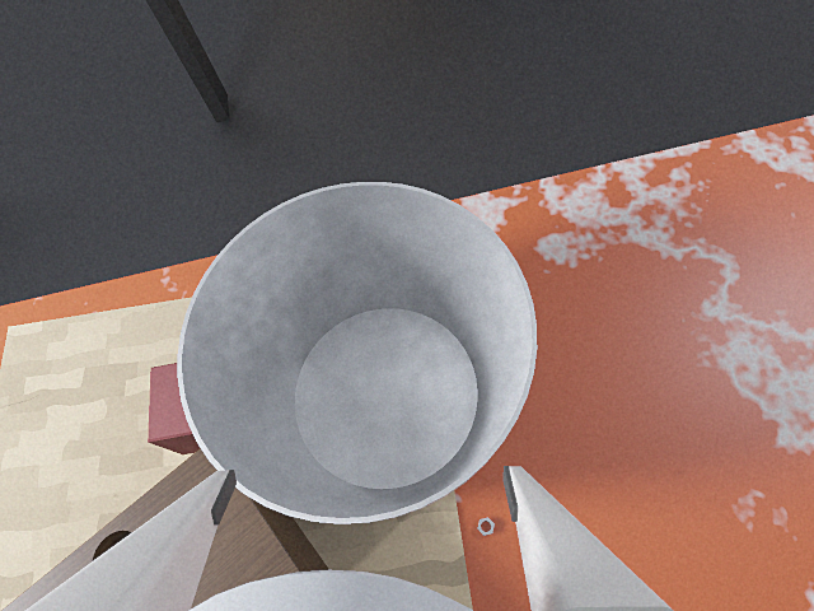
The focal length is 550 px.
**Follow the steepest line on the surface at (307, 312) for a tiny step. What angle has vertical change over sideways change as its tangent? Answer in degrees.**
74

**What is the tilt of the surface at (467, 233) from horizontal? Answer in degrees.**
84

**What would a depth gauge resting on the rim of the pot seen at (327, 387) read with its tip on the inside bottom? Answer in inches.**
4.7

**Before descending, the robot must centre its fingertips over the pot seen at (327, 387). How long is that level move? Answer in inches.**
3.4

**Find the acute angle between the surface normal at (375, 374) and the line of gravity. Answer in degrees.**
0

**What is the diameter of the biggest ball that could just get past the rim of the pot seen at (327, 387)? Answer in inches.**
7.1

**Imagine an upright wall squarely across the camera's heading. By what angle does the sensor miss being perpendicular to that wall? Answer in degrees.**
25

